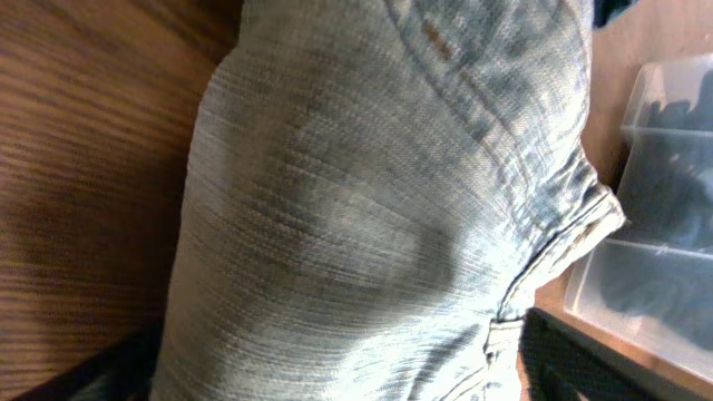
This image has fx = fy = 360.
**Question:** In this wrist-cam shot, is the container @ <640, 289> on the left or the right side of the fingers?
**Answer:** right

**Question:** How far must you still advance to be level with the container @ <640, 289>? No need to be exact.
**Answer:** 6in

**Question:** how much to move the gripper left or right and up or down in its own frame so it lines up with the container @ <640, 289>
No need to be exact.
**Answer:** 9in to the right; 5in down

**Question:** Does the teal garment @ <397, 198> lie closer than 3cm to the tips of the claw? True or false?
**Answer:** false

